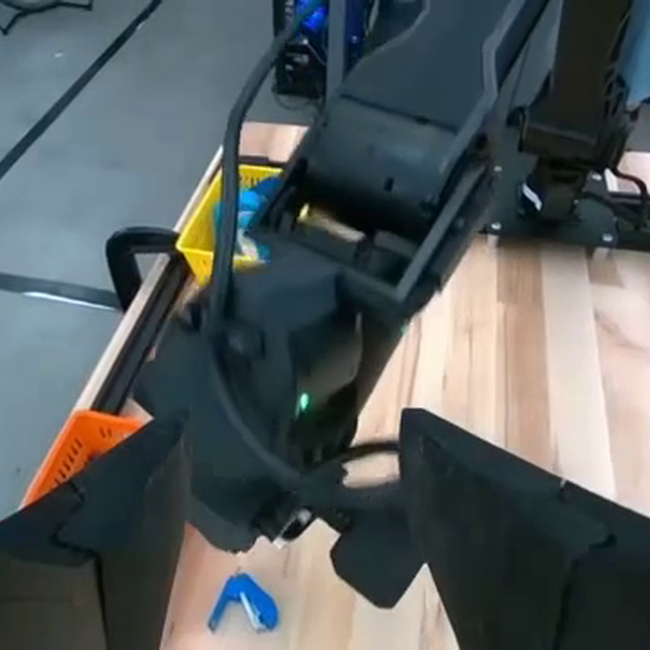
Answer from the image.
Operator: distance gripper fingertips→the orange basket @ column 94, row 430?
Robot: Roughly 38.2 cm
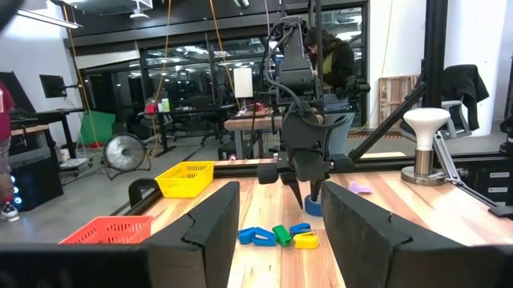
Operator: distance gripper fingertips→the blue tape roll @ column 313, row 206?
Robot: Roughly 44.0 cm
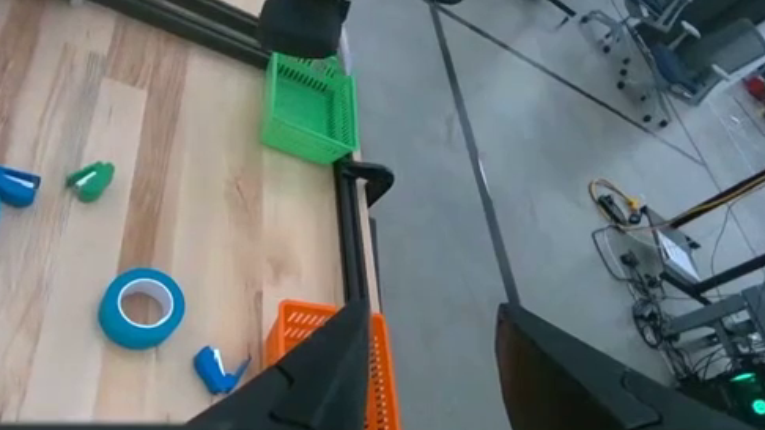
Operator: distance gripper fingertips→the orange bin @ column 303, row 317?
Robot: Roughly 37.4 cm
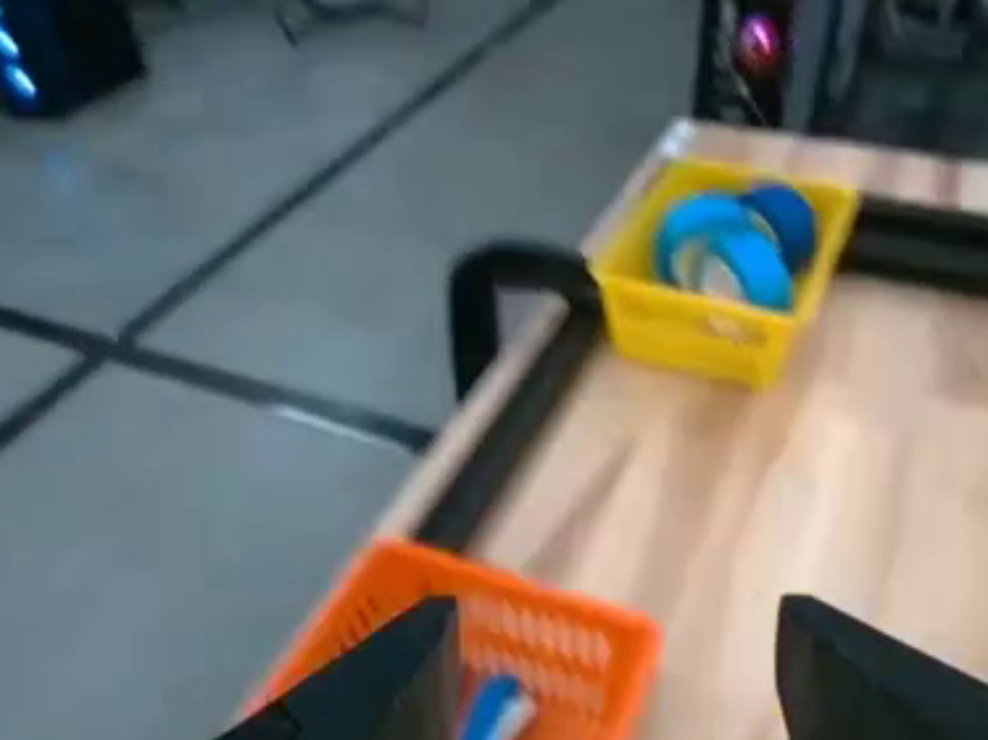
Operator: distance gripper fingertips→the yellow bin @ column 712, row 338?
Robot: Roughly 35.8 cm
